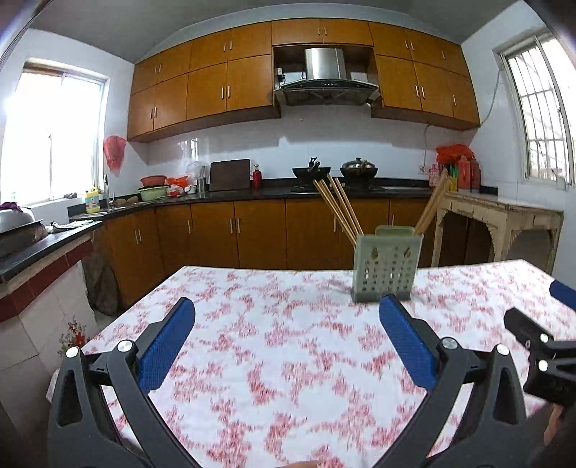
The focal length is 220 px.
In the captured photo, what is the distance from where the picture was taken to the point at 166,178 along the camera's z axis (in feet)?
6.884

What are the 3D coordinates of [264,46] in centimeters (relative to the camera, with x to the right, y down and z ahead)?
(-20.8, -166.9, 144.7)

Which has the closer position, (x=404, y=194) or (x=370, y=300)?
(x=370, y=300)

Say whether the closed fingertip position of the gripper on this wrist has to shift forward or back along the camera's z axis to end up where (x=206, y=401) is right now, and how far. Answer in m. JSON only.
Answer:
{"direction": "forward", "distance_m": 0.071}

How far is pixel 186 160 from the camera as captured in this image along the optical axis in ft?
7.098

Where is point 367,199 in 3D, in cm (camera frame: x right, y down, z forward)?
(57.3, -25.1, 151.8)

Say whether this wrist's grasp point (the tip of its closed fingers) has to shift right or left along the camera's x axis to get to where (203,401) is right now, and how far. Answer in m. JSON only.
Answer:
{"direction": "left", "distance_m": 0.102}

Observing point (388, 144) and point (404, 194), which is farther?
point (388, 144)

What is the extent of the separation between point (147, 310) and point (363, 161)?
5.709ft

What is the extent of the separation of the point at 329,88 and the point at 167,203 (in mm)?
1634

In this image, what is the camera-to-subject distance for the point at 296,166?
2.066 metres

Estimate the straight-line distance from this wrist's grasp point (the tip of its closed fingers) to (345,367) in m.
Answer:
0.214

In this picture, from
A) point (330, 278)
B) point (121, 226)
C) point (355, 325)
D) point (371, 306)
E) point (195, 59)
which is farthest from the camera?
point (195, 59)

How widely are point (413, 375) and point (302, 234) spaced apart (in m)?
1.565

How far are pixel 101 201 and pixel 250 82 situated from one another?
1729mm

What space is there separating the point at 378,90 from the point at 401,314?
2.028 meters

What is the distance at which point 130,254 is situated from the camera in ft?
4.596

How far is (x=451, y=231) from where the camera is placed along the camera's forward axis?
149.0 cm

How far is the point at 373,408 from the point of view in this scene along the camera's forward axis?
18.4 centimetres

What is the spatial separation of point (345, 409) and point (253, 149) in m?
2.183

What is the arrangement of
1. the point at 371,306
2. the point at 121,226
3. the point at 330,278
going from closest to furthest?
the point at 371,306, the point at 330,278, the point at 121,226

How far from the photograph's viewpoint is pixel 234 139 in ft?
6.786

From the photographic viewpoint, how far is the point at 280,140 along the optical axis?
6.640 ft

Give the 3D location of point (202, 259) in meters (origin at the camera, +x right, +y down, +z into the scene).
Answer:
(-0.715, 0.210, 1.771)

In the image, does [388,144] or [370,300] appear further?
[388,144]

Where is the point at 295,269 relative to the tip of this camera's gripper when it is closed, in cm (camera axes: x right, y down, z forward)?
(6.2, 23.9, 158.1)

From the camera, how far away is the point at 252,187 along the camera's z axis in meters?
2.119
